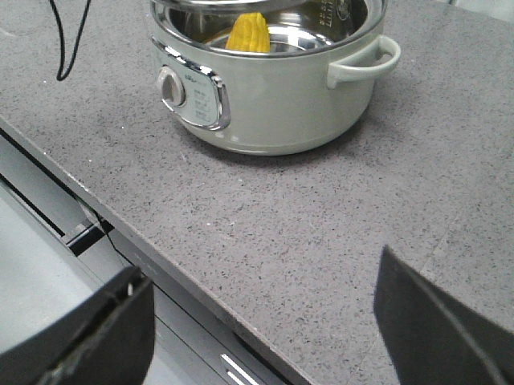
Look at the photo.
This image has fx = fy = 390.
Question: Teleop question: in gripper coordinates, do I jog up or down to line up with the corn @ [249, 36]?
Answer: up

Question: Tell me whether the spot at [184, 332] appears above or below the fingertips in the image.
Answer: below

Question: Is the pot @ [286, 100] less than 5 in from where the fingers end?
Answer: no

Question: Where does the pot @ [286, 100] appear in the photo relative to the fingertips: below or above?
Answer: above

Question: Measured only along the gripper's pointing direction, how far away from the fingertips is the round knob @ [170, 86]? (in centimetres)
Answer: 28.9

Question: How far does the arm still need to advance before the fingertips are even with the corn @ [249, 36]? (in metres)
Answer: 0.360

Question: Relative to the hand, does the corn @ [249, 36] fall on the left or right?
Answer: left

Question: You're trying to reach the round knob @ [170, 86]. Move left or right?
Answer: left

